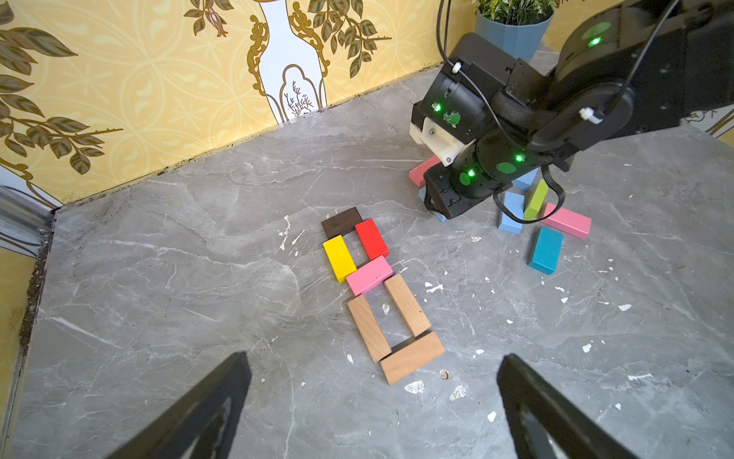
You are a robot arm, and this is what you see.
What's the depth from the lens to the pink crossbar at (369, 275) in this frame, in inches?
14 inches
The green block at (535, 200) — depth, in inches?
15 inches
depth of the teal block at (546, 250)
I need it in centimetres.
35 centimetres
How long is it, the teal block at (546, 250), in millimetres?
63 millimetres
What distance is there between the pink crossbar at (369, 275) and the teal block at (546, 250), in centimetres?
24 centimetres
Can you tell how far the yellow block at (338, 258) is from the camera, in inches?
14 inches
